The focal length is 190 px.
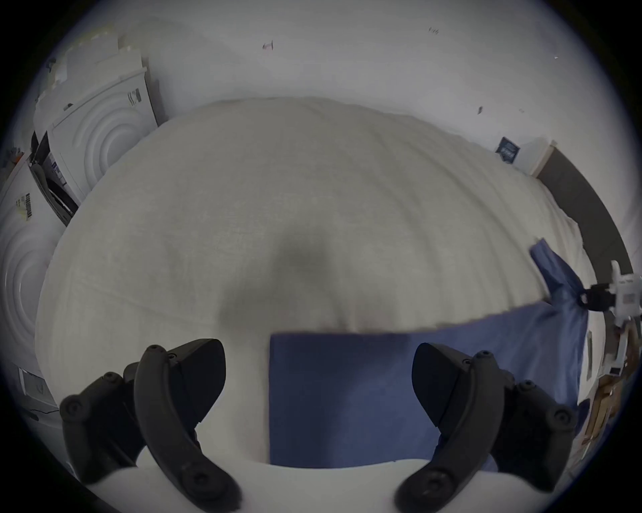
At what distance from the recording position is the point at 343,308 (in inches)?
6.26

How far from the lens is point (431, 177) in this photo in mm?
288

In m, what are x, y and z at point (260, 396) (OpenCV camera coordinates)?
(-0.047, 0.108, 0.116)

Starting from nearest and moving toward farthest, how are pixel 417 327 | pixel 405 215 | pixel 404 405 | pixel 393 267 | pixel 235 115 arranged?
pixel 404 405 < pixel 417 327 < pixel 393 267 < pixel 405 215 < pixel 235 115

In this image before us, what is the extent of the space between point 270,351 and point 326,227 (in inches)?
5.35

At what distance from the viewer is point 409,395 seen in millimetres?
120

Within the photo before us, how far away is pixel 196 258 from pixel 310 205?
143 mm

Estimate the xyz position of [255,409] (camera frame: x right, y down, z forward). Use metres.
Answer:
(-0.051, 0.118, 0.110)

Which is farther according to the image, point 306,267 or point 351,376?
point 306,267

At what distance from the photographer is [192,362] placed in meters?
0.06

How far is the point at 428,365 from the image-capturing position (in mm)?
76

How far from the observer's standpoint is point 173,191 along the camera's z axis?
0.23 metres

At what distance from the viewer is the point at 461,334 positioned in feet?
0.48

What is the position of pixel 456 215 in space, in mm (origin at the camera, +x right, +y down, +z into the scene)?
(206, -63, 238)

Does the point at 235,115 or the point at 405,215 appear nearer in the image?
the point at 405,215

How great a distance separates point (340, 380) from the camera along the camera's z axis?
0.417ft

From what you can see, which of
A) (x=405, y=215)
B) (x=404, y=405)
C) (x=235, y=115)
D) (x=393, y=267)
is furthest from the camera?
(x=235, y=115)

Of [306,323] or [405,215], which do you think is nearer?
[306,323]

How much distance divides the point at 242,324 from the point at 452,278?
0.720ft

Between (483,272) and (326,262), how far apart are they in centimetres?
20.7

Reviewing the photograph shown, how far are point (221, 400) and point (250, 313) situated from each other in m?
0.08

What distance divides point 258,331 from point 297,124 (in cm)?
43.4

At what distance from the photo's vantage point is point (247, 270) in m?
0.17
